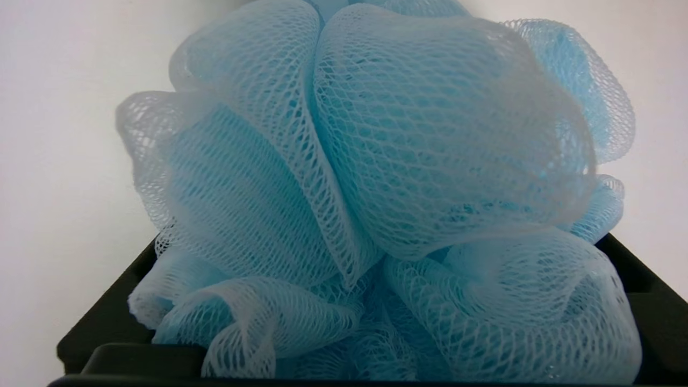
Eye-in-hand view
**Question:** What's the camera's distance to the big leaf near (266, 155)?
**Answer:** Not found

**Question:** Estimate the true distance between pixel (514, 343) and pixel (92, 60).
**Answer:** About 6.8 inches

**Question:** Tell me the distance between the camera and pixel (15, 108).
**Answer:** About 5.6 inches

